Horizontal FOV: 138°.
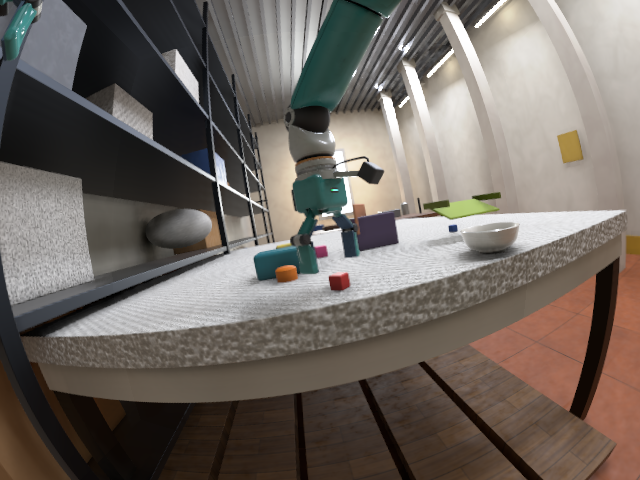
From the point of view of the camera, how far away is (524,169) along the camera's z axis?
330.7cm

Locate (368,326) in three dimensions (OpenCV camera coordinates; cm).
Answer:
(6.5, 11.6, 34.1)

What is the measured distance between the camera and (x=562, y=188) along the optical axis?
261.3 centimetres

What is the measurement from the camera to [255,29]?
3.214 meters

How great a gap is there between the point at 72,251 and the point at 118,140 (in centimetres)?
41.4

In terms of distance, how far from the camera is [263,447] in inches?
32.55

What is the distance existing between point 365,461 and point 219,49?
524.3 centimetres

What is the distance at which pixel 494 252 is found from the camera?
40.4 centimetres

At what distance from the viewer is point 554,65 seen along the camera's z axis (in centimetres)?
202.4

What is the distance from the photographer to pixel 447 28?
9.655 feet

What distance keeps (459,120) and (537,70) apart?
2.324m

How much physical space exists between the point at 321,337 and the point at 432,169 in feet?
17.250

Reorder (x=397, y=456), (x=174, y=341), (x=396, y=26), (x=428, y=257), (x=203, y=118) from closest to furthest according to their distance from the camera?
(x=174, y=341) → (x=428, y=257) → (x=397, y=456) → (x=203, y=118) → (x=396, y=26)

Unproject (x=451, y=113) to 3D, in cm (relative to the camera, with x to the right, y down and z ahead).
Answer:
(287.1, -276.2, 485.9)

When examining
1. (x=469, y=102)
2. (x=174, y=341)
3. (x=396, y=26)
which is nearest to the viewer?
(x=174, y=341)

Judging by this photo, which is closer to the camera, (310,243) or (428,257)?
(310,243)

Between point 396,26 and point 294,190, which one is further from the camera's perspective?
point 396,26

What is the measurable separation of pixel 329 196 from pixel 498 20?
5067mm

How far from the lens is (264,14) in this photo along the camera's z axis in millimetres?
2811

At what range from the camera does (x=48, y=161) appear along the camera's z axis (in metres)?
0.578

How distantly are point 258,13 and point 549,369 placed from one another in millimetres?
4933

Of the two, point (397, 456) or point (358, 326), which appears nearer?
point (358, 326)

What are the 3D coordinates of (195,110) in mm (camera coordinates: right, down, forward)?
(-857, -891, 1542)
